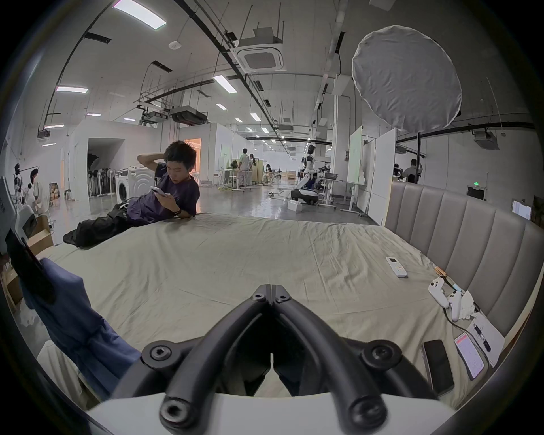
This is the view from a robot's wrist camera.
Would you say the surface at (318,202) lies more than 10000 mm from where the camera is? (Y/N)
N
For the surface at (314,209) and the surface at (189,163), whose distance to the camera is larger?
surface at (314,209)
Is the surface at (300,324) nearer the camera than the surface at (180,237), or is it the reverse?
surface at (300,324)
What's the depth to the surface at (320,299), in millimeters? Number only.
389
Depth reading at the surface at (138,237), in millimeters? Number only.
607
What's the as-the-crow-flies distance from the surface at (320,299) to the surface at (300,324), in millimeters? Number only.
384
